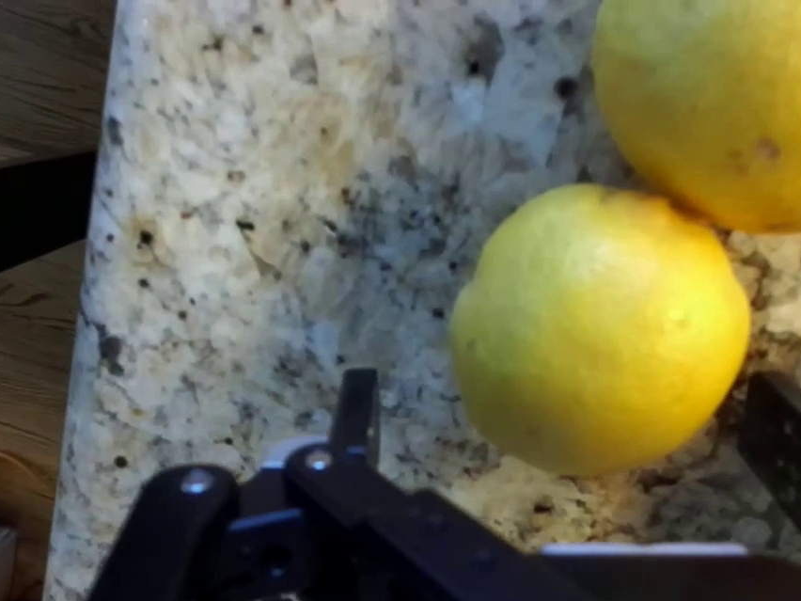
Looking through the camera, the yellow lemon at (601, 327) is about 0.128 m away.
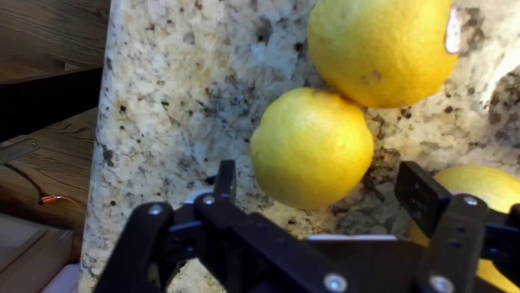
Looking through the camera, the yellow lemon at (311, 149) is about 0.133 m away.
